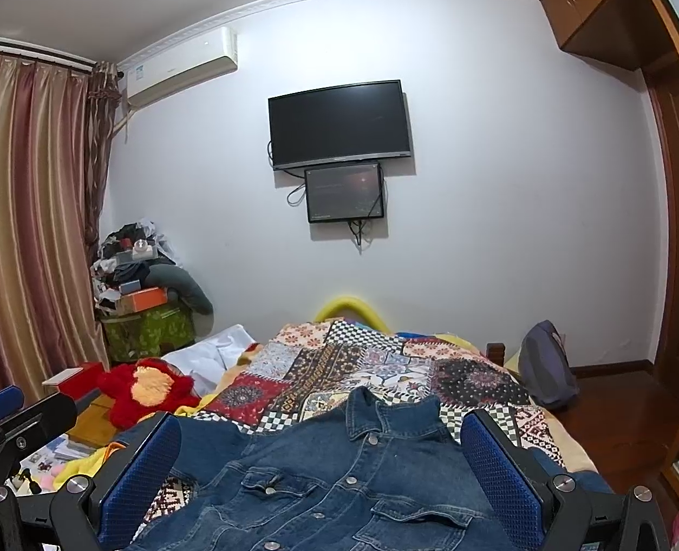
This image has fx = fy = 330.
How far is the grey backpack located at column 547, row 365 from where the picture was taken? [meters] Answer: About 1.453 meters
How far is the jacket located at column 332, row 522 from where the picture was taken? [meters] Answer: About 0.332 meters
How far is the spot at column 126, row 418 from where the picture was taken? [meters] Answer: About 0.668 meters
